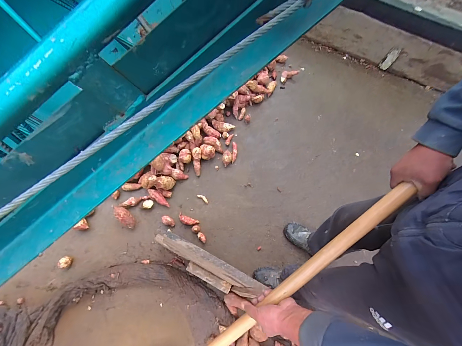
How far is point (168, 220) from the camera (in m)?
1.20
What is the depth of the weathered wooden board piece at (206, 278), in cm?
105.5
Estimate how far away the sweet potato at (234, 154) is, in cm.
143.4
